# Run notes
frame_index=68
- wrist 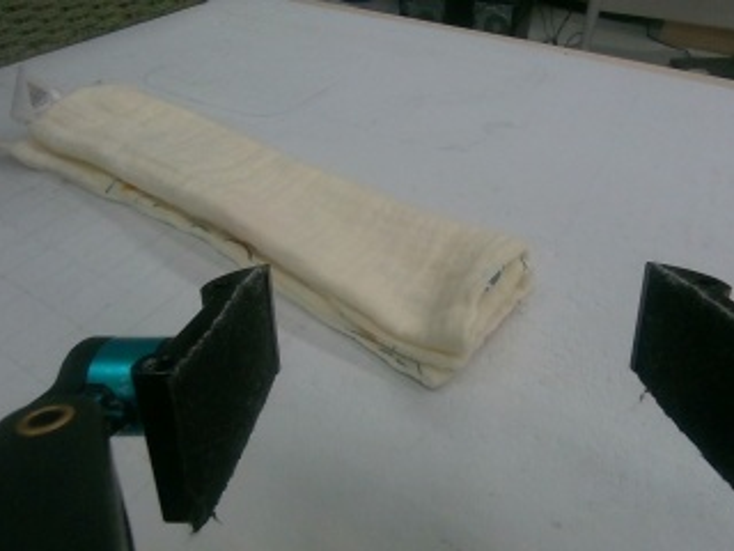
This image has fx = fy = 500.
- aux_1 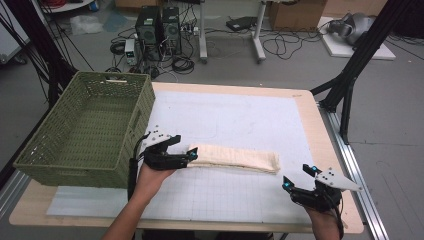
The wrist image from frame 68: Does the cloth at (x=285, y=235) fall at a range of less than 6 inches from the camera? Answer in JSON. {"result": false}
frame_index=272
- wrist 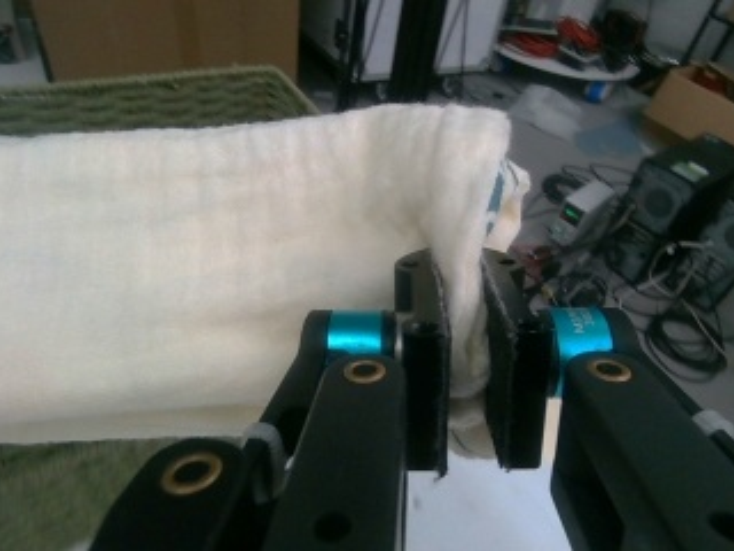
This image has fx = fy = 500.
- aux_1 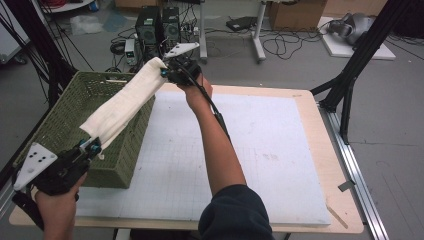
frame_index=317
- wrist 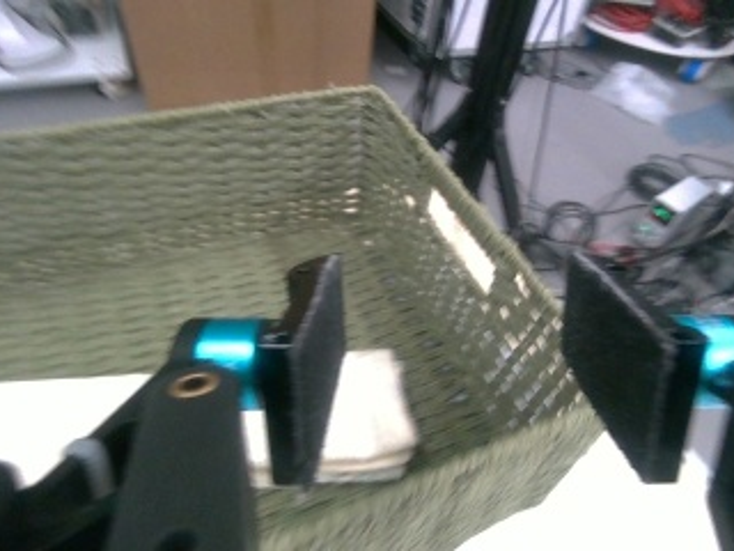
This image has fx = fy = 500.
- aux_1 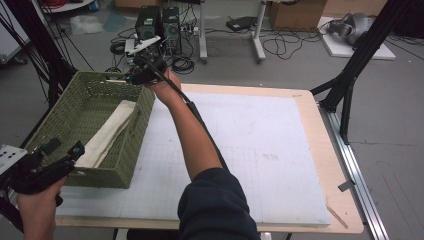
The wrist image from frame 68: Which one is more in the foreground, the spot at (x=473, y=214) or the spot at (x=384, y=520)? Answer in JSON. {"result": "spot at (x=384, y=520)"}
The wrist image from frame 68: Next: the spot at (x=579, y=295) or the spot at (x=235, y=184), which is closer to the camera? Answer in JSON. {"result": "spot at (x=579, y=295)"}
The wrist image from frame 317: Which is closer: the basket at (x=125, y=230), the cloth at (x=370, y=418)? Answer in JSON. {"result": "cloth"}
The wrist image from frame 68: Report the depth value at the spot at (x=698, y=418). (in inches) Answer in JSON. {"result_in": 3.1}
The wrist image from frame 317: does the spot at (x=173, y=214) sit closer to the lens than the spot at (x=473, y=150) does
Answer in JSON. {"result": true}
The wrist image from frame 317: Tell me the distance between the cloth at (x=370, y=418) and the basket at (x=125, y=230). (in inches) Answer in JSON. {"result_in": 8.2}
